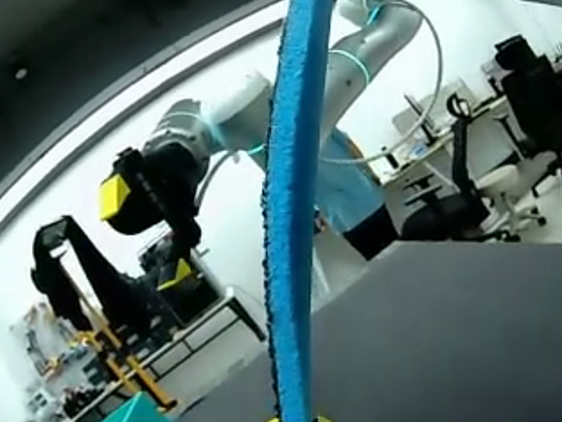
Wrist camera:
1. Depth of point (201, 65) from the viewer in feet? Just the number.
10.7
2. What's the depth to point (469, 207) in feet? Just the number.
7.1
3. Tell me how far into the scene point (455, 87) sits, measured from the camera. (Unit: feet) Just the number.
11.5
4. Tell me if point (58, 363) is farther away than point (525, 22).
No.
5. Between point (498, 78) and point (58, 363), how far is it in feet? Just the number.
17.1
6. Hey, which is nearer the camera, point (368, 56) or point (498, 78)?
point (368, 56)
7. need distance point (469, 207) to point (201, 65)
(Unit: feet) Just the number.
8.3
